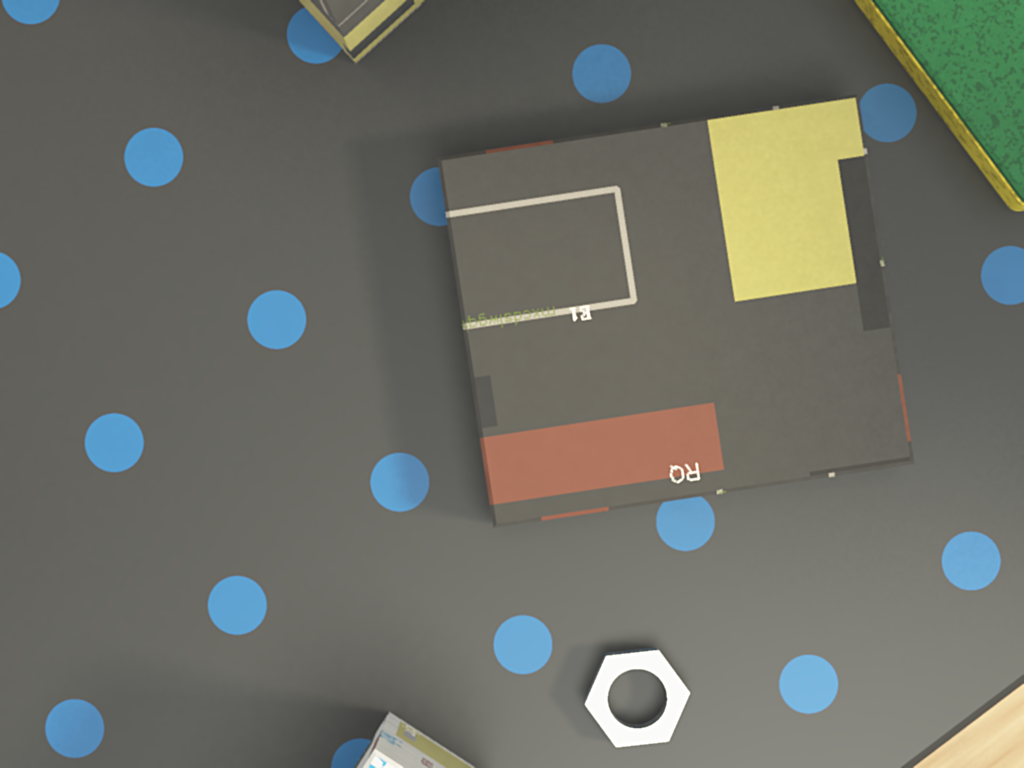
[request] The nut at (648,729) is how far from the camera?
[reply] Roughly 752 mm.
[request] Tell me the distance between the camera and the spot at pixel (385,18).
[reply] Looks like 733 mm.
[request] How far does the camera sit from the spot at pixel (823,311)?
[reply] It's roughly 735 mm from the lens.
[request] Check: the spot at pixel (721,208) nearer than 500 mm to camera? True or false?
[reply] False
